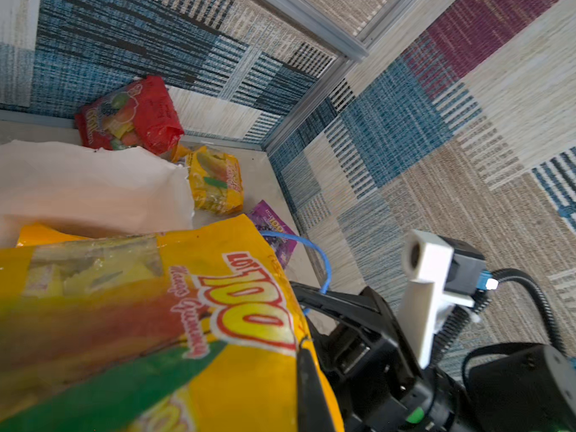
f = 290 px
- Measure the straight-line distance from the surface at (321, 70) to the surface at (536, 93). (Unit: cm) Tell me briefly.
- distance from the surface at (321, 70) to the surface at (536, 93) is roughly 45.0 centimeters
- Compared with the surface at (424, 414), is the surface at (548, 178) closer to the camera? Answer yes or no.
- no
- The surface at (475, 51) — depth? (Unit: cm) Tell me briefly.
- The range from the camera to the surface at (475, 51) is 51.9 centimeters.
